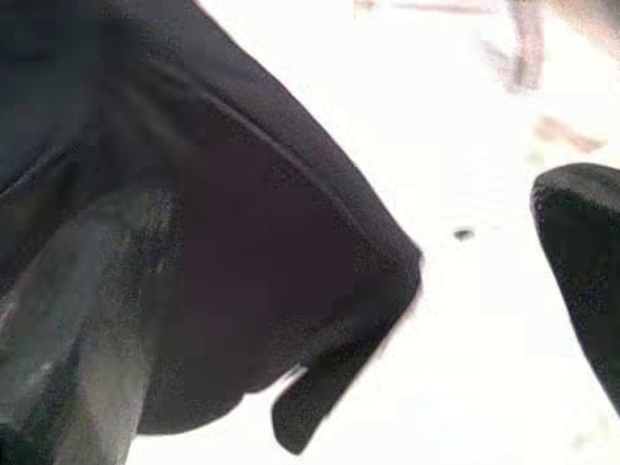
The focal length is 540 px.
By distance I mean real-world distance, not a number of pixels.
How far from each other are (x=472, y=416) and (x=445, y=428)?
2.11 inches

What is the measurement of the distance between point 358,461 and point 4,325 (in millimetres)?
893

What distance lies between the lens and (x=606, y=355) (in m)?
0.081

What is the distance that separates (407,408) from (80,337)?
0.916 meters

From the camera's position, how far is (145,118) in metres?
0.120

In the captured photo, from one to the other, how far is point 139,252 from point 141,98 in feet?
0.190

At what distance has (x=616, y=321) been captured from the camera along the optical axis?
0.079m

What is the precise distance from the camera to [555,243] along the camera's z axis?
92mm

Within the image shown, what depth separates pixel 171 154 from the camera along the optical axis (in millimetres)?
125

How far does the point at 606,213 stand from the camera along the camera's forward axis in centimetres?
8.1

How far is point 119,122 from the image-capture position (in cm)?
11.9

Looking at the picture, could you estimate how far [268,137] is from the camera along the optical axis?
5.01 inches

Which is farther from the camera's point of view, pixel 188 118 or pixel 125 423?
pixel 188 118

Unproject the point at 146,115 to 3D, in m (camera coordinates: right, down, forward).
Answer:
(-0.038, -0.027, 0.120)

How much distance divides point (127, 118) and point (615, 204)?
97 millimetres

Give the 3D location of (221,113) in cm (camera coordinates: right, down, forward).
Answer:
(-2.1, -2.8, 12.2)

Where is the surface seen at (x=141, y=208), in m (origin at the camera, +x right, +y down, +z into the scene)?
(-0.025, -0.004, 0.078)

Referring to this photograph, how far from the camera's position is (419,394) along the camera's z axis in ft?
3.025
